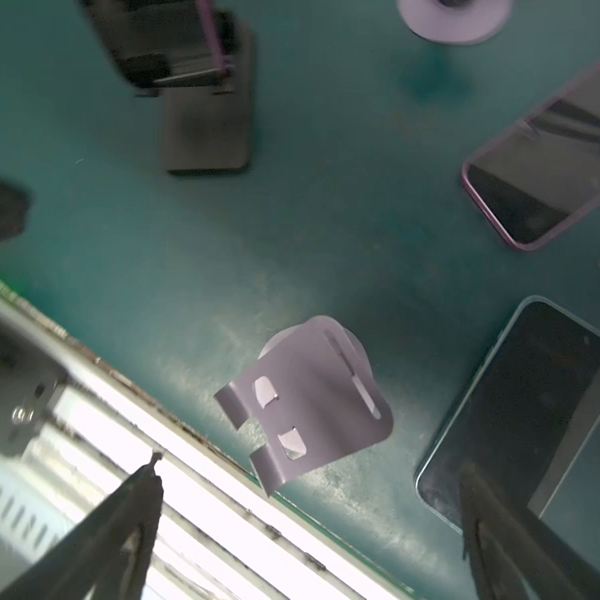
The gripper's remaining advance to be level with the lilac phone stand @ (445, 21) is 25.3 cm.
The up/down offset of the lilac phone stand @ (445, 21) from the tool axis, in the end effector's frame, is 14.2 cm up.
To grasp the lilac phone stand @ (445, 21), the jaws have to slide right.
